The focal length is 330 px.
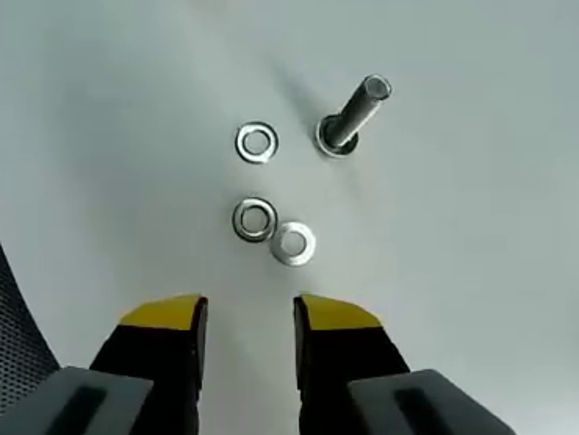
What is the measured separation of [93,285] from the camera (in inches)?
5.38

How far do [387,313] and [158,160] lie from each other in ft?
0.430

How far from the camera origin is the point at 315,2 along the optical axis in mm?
152

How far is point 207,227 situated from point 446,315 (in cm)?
13.0

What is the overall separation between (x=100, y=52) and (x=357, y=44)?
0.140m

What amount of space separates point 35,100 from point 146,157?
0.081m

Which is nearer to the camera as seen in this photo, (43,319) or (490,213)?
(43,319)

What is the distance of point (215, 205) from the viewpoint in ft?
0.473

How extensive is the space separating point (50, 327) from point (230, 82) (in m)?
0.159

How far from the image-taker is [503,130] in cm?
16.3

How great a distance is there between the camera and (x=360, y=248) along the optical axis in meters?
0.151

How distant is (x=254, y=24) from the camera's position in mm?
148

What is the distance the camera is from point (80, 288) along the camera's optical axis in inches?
5.35

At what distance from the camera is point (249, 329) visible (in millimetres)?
145

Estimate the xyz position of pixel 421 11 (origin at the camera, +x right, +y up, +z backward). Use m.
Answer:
(0.086, 0.117, -0.160)

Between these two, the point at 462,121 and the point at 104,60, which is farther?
the point at 462,121

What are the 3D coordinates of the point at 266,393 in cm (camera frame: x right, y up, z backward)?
(-0.7, -8.7, -14.5)

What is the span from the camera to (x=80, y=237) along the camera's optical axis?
0.136 m

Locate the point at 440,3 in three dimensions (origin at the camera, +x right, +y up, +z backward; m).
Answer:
(0.103, 0.127, -0.162)

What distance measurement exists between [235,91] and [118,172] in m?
0.069
